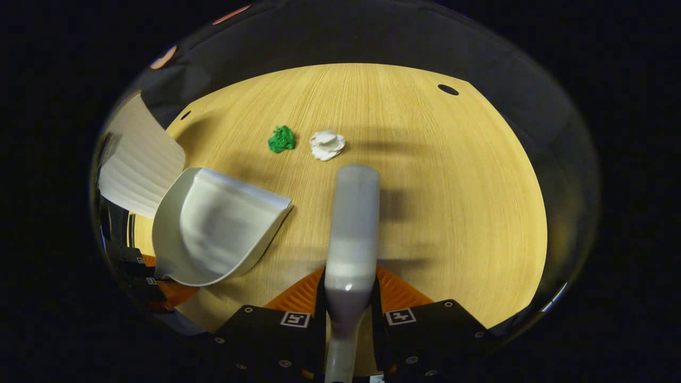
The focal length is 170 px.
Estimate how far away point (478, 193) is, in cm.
18.3
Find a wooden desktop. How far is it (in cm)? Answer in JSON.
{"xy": [452, 186], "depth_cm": 19.5}
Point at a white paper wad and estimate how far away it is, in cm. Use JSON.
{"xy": [326, 144], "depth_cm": 19.5}
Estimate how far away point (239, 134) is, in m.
0.265
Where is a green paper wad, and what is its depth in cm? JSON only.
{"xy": [281, 139], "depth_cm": 21.6}
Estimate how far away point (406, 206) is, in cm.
19.1
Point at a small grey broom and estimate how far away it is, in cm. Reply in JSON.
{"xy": [354, 223], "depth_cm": 12.4}
